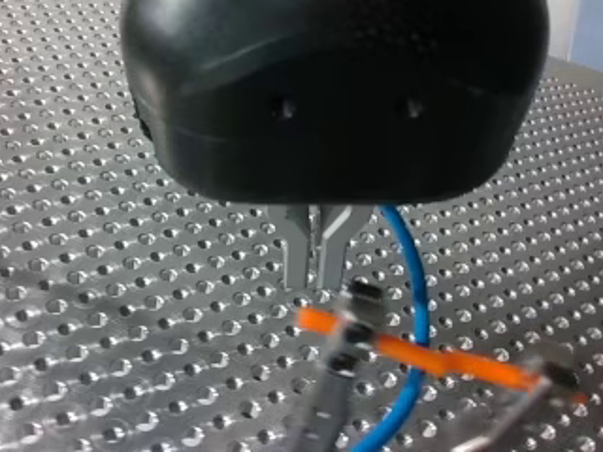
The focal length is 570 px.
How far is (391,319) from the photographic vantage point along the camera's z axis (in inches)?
12.38

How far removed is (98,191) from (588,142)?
43.7cm

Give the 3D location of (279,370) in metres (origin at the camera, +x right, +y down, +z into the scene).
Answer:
(-0.010, 0.068, 0.269)

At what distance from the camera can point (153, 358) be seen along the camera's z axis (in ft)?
0.841

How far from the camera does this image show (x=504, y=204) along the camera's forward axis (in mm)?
425

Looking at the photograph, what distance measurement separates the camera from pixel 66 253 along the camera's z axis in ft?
0.942

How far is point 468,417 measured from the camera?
278 millimetres

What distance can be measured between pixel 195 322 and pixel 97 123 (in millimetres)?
173

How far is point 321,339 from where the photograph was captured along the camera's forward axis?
11.36 inches

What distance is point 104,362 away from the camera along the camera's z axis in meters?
0.248

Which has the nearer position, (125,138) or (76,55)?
(125,138)

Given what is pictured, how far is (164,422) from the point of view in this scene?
23.5 cm

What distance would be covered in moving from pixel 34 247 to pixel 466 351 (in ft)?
0.761

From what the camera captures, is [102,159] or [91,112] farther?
[91,112]

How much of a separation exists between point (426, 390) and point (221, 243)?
13.3 cm

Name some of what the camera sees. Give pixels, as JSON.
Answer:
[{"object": "blue cable", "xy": [415, 283]}]

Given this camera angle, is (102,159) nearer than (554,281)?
Yes

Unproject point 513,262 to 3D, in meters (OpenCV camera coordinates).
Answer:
(0.136, 0.024, 0.377)
